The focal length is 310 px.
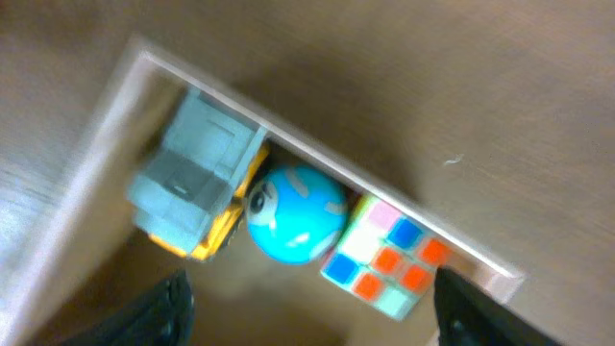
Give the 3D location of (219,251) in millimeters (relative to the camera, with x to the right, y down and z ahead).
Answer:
(-66, 61, 240)

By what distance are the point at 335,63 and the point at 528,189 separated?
0.571 ft

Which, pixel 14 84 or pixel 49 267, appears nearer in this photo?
pixel 49 267

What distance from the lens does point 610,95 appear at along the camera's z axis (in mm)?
227

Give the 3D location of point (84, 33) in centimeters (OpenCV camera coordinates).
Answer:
(-16.3, -10.2, 22.8)

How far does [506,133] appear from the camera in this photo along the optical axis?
230mm

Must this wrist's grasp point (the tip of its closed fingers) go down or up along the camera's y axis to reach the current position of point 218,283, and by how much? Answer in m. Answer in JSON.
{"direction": "down", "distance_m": 0.052}

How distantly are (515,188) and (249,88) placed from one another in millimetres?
214

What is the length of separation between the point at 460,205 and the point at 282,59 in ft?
0.566

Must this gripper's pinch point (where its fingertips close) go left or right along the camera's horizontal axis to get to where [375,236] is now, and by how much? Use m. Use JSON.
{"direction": "right", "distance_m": 0.041}

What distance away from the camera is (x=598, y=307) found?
24.3cm

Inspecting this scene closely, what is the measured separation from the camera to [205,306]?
9.64 inches

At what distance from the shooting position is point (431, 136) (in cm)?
23.1

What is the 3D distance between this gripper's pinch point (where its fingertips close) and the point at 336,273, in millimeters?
93

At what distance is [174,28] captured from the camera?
226 mm

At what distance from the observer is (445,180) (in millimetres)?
234

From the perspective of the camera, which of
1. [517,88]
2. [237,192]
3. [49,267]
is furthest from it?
[517,88]

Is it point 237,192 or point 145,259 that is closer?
point 237,192

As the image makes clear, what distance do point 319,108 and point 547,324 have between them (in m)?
0.248

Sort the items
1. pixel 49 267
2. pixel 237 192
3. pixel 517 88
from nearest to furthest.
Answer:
pixel 49 267 < pixel 237 192 < pixel 517 88

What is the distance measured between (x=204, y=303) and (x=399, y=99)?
217mm

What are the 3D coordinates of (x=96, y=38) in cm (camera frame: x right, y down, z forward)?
(-15.4, -9.8, 22.8)

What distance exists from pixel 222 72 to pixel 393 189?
15.4 cm

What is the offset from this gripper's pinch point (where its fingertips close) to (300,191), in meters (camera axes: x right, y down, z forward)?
(-0.002, -0.024, 0.080)

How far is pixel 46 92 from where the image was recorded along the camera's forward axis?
23.2 centimetres

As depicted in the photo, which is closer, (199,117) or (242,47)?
(199,117)

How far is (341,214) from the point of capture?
0.594 feet
